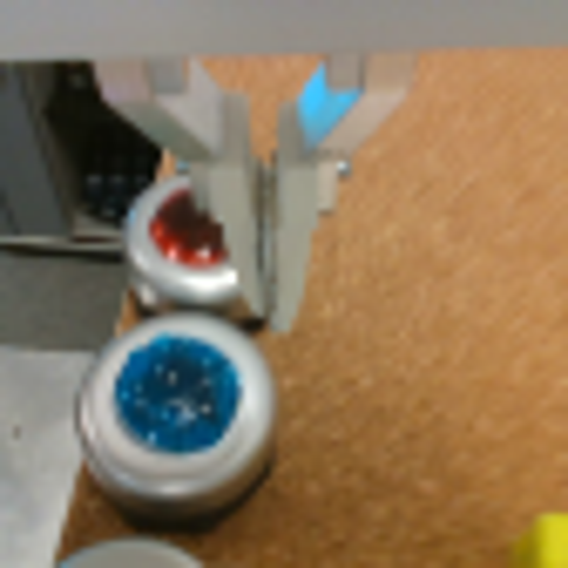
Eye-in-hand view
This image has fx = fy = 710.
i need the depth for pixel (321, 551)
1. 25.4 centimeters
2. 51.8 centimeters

1

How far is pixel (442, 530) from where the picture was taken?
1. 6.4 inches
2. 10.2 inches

2

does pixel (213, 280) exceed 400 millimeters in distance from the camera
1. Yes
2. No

2

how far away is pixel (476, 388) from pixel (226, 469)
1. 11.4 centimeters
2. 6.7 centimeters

1

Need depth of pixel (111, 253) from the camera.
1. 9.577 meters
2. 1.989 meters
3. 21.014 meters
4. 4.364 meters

2

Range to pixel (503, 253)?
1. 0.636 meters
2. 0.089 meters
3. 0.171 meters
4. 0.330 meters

4

